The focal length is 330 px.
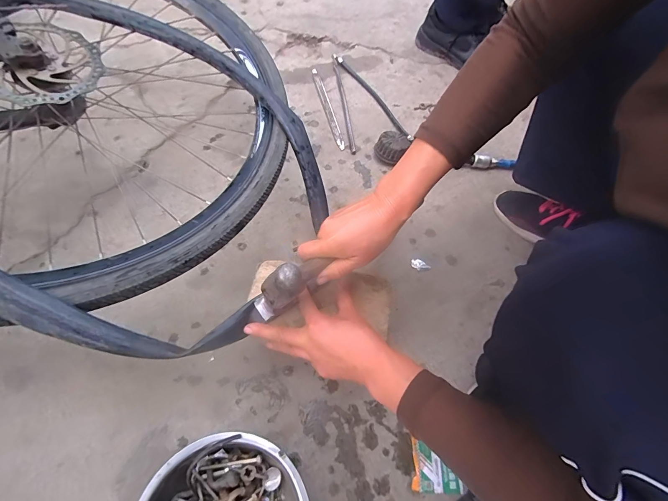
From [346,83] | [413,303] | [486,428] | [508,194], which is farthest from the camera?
[346,83]

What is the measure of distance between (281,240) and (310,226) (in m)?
0.061

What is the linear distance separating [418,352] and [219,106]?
68.2 centimetres

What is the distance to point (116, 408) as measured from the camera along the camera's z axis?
1.513 ft

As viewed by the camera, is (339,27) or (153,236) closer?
(153,236)

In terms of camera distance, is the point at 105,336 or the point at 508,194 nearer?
the point at 105,336

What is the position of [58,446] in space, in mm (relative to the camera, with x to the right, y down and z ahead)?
(-359, 256, 437)

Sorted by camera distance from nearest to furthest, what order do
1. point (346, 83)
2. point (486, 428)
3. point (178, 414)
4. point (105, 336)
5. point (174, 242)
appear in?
1. point (486, 428)
2. point (105, 336)
3. point (174, 242)
4. point (178, 414)
5. point (346, 83)

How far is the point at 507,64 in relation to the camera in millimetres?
335

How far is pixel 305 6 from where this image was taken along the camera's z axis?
1.002 m

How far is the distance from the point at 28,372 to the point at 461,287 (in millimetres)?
672

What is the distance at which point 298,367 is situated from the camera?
0.507 metres

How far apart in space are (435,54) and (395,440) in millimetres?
941

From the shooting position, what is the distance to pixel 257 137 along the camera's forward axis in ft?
1.762

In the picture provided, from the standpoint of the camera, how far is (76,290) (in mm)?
368

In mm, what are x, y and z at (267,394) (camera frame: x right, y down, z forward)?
(-97, 209, 486)

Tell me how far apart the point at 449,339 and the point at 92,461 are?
52.5 centimetres

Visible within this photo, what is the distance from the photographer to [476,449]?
286mm

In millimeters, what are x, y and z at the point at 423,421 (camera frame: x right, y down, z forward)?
(85, 162, 317)

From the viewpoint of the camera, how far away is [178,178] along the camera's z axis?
2.177 feet

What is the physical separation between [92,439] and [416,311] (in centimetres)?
49.5

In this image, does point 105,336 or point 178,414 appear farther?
point 178,414

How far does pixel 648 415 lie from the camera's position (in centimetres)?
14.0
